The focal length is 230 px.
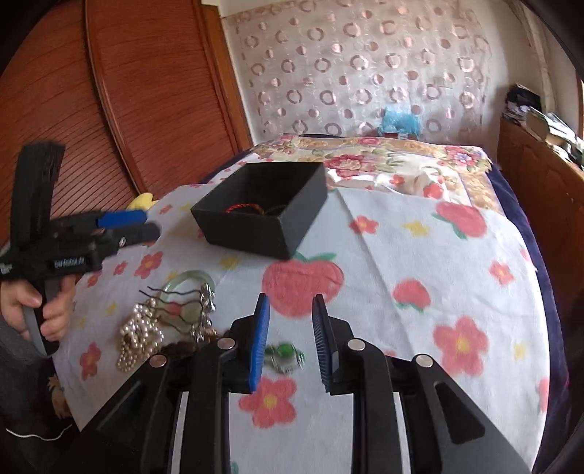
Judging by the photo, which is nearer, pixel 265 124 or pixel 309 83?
pixel 309 83

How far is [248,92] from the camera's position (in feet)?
6.150

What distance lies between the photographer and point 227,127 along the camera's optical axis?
1.212m

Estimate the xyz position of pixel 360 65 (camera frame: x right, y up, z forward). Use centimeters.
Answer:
(58.3, 150.8, 135.4)

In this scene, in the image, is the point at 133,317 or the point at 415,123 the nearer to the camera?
the point at 133,317

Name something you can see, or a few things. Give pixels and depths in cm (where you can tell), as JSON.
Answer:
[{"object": "pearl string", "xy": [141, 335]}, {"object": "wavy hairpin", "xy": [170, 295], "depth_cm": 23.2}, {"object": "wooden wall panel", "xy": [146, 90], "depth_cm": 66.9}]

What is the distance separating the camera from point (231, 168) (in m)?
1.068

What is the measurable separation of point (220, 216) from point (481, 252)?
0.294m

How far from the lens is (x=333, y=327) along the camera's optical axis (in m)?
0.089

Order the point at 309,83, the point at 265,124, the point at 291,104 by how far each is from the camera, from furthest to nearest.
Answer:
the point at 265,124
the point at 291,104
the point at 309,83

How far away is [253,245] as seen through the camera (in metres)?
0.244

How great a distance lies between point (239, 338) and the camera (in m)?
0.079

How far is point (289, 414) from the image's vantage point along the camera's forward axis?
4.91 inches

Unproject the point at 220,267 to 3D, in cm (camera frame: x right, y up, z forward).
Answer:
(-8.1, -2.5, 24.9)

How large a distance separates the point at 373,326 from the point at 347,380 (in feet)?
0.362

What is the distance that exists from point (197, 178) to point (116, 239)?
3.564ft

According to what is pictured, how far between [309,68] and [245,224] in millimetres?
2034

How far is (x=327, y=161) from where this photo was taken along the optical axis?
1.089 m
